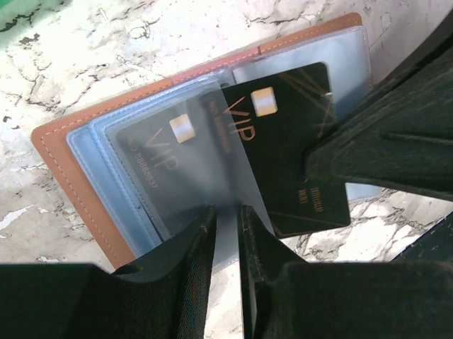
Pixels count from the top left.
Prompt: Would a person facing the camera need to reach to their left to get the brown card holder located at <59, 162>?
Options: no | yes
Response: no

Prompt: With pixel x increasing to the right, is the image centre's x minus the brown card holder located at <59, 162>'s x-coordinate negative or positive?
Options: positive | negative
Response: positive

